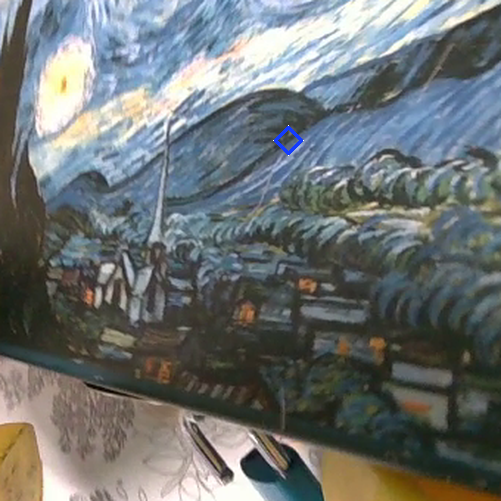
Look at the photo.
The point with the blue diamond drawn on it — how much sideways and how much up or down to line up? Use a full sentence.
To face the point with the blue diamond drawn on it head-on, the hand should translate 1.5 centimeters right and 4.9 centimeters up.
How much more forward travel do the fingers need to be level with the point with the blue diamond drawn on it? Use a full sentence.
Depth-wise, along the approach, the point with the blue diamond drawn on it lies in front of the fingers by 0.8 centimeters.
